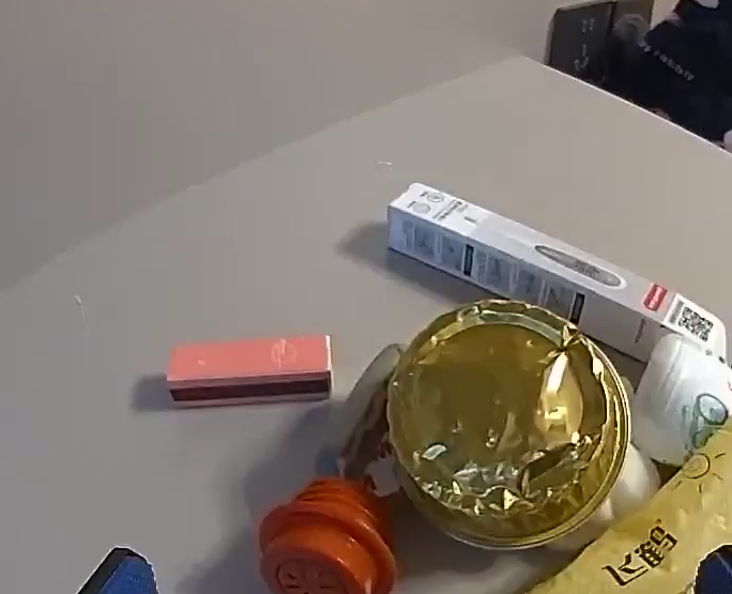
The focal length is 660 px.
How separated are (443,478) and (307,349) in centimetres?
9.6

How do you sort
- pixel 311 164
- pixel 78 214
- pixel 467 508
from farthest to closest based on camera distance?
pixel 311 164, pixel 78 214, pixel 467 508

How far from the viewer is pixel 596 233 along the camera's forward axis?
0.34 meters

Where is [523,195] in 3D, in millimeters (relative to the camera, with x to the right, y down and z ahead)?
(90, -60, 372)

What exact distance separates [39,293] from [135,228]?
66mm

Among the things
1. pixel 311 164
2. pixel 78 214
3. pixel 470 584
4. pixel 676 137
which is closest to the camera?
pixel 470 584

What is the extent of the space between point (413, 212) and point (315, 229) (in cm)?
6.0

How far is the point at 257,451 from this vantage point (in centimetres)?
24.6

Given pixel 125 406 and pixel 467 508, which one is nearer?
pixel 467 508

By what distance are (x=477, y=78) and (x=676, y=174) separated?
175mm

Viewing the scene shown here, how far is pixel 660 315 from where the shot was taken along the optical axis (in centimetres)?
25.9

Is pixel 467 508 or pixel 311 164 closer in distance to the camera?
pixel 467 508

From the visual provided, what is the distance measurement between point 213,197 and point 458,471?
249 millimetres

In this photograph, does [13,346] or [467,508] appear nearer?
[467,508]

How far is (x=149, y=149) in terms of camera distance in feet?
1.15

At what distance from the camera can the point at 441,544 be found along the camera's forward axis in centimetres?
21.5

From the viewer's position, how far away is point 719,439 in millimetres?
188

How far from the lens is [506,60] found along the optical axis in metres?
0.52

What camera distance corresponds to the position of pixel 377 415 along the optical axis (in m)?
0.22

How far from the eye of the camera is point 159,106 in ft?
1.12

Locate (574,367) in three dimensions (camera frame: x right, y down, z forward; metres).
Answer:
(0.060, 0.020, 0.183)

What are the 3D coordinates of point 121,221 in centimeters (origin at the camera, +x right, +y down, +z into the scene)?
(-14.1, -4.6, 36.1)

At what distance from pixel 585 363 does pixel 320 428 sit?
11.3 centimetres
